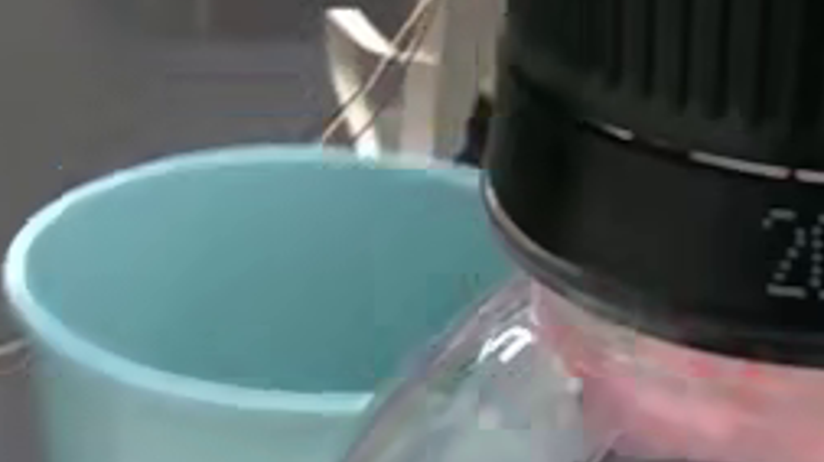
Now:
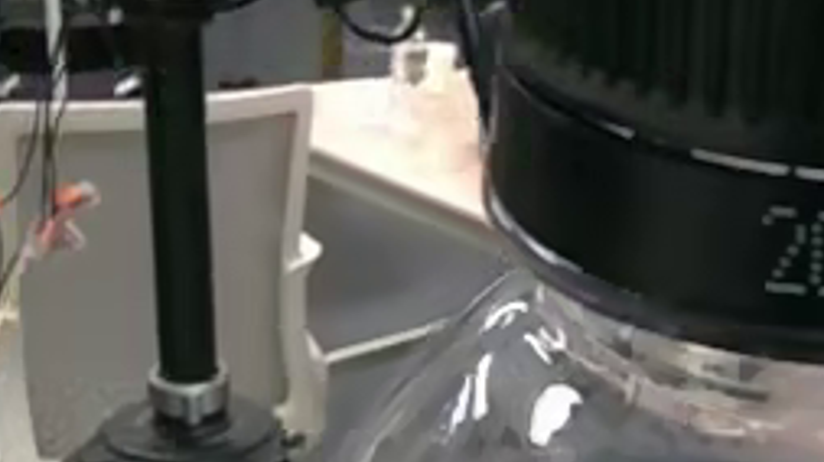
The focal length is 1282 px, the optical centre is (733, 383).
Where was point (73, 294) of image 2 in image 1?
[484, 52]
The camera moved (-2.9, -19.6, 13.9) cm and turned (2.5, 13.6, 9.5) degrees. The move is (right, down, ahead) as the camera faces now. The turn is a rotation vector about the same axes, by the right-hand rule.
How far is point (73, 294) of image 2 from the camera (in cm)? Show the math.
In image 1: (484, 52)
Lens distortion: small
With the camera's turn undone = (484, 52) rotated by (-2.5, -13.6, -9.5) degrees = (99, 161)
Shift in y = 161 - 294 = -133 px
Pixels from centre = 161 - 383 = -222 px
Depth = (focal length · move down - pixels from centre · move ahead) / shift = (1282 · (-19.6) - (-222) · 13.9) / (-133) = (-25127.2 - (-3085.8)) / (-133) = -22041.4 / (-133) = 165.7 cm
